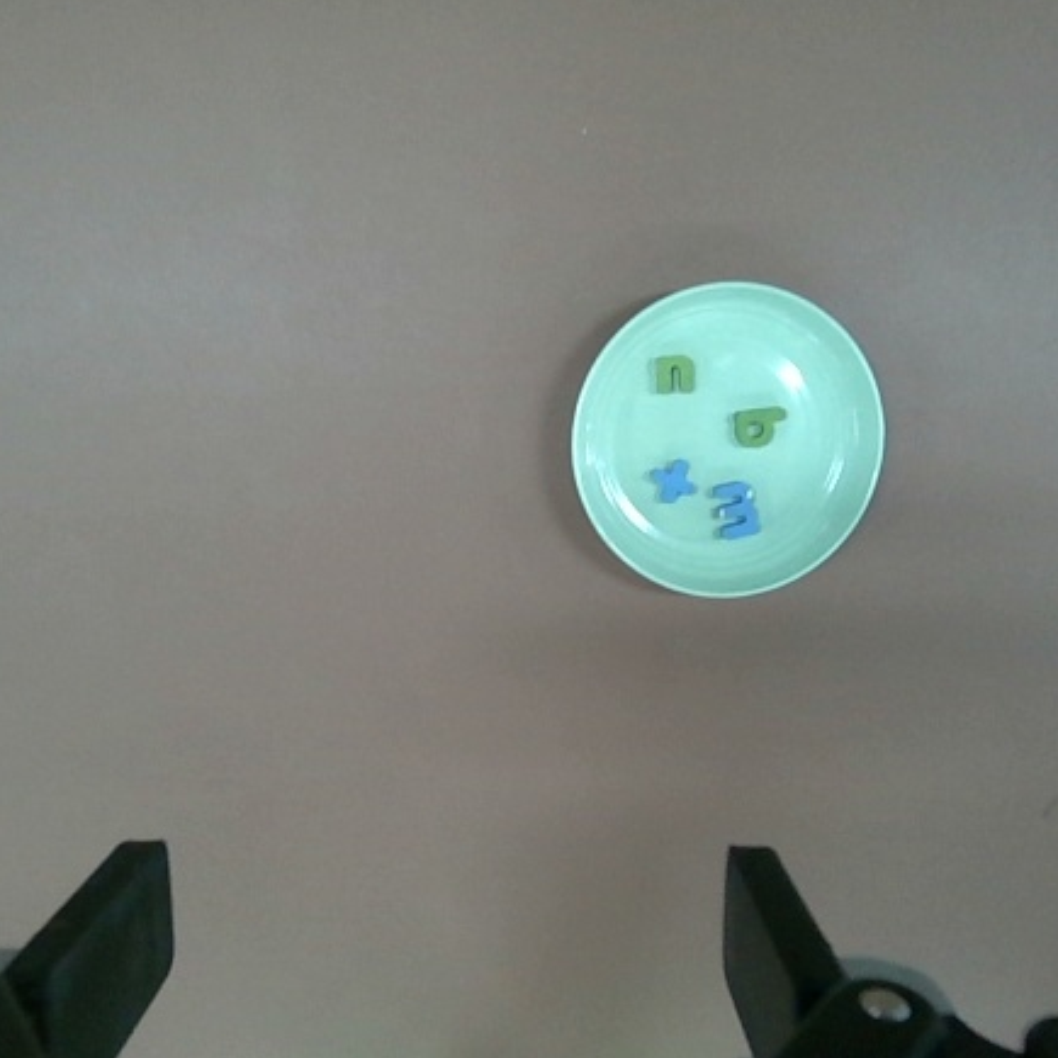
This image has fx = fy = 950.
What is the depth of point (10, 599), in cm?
63.2
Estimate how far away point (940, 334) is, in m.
0.616
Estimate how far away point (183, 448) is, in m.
0.618
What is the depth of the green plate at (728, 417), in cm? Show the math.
Actual span ~ 20.0 cm
Opposite edges: (728, 283), (728, 597)
Apparent span = 597 - 283 = 314 px
Depth = focal length * actual span / apparent span = 950 * 20.0 / 314 = 60.5 cm
